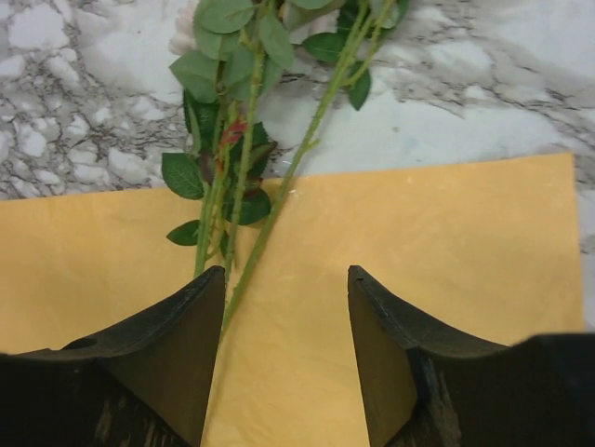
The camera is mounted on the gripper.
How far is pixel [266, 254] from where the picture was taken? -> Looks like 27.7 centimeters.
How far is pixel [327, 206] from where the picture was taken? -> Looks like 27.0 centimeters.
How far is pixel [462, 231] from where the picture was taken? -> Looks like 25.5 centimeters.
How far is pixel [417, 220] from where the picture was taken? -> Looks like 26.0 centimeters.
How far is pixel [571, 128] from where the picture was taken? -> Looks like 24.4 centimeters.
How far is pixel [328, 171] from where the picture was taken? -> Looks like 27.0 centimeters.
